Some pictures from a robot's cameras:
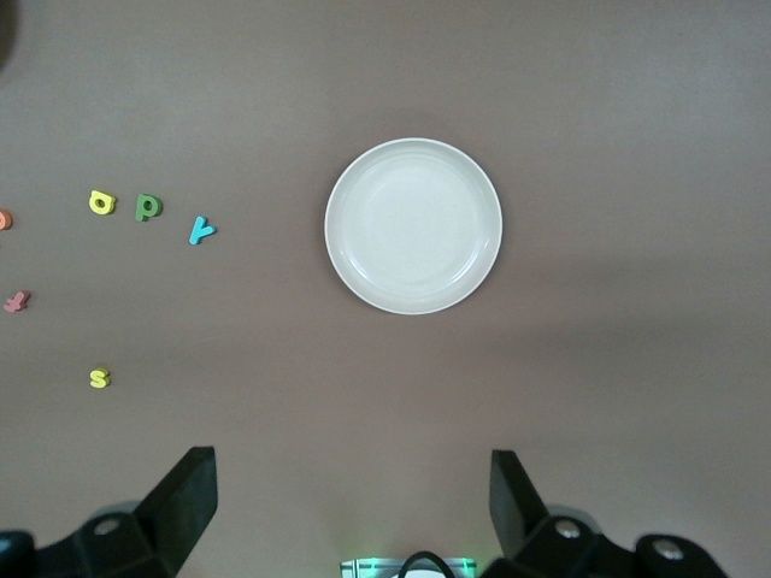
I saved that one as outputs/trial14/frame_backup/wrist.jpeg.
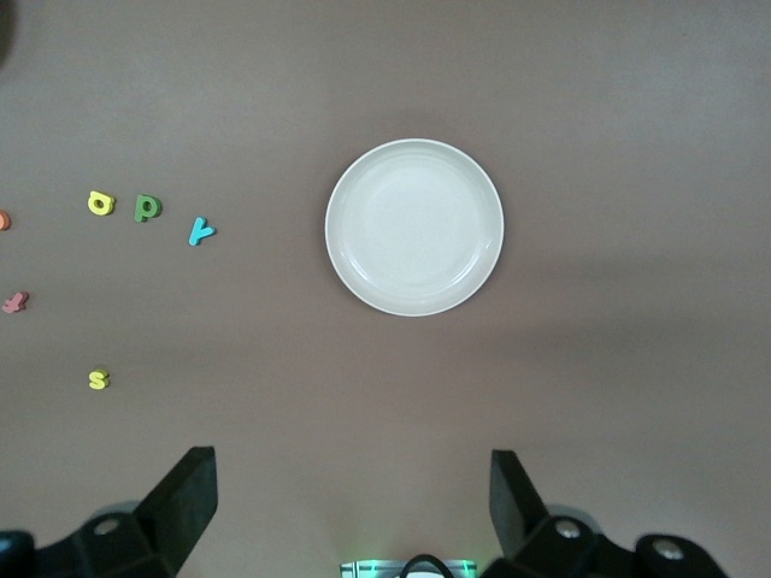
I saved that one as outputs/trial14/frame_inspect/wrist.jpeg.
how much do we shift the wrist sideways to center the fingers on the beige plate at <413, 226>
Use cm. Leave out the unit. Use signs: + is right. +4.4
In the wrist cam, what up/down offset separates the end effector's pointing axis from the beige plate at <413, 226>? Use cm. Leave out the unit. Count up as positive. +9.1
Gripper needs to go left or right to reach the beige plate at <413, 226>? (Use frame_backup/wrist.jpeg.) right
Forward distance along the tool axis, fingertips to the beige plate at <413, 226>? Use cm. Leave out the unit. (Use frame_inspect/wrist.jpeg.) 38.7
